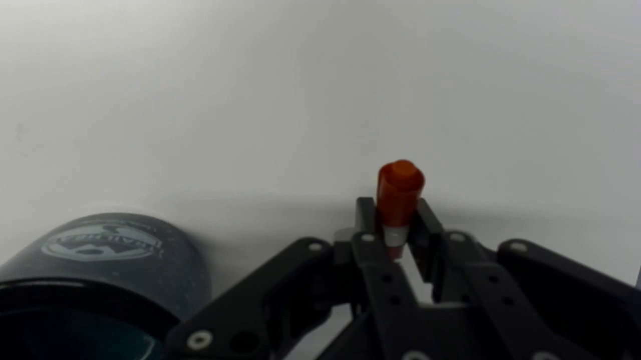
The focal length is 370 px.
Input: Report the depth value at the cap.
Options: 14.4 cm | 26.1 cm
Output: 14.4 cm
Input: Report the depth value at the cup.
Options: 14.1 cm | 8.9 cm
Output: 14.1 cm
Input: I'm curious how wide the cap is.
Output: 1.7 cm
